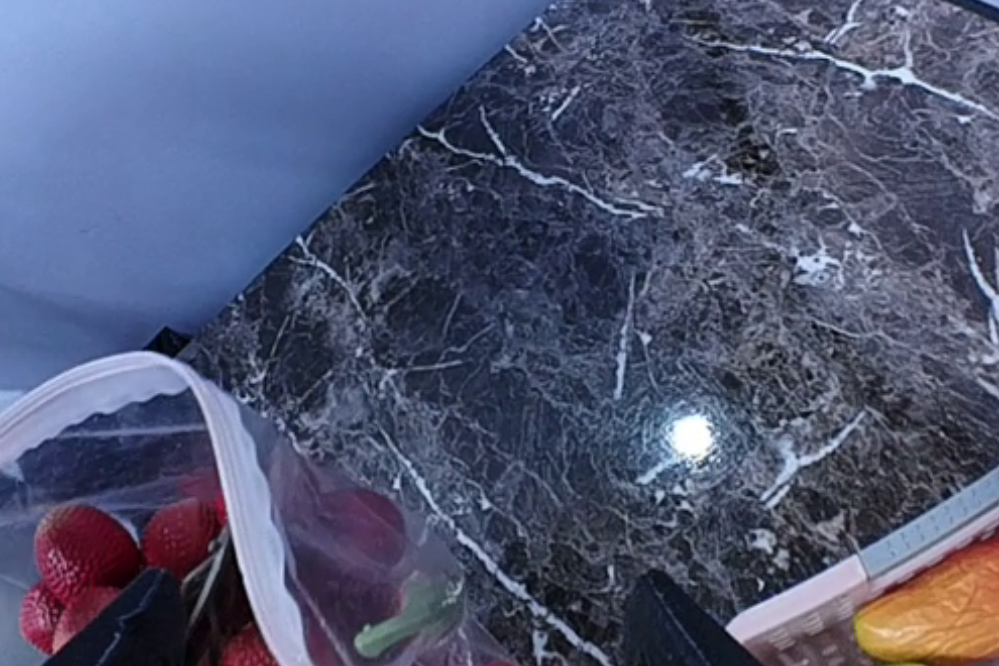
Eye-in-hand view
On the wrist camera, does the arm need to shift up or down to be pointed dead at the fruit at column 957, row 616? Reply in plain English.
For the jaws to point directly at the fruit at column 957, row 616, the camera frame direction is down.
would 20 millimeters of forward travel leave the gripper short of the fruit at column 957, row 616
Yes
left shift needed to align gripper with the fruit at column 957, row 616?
No
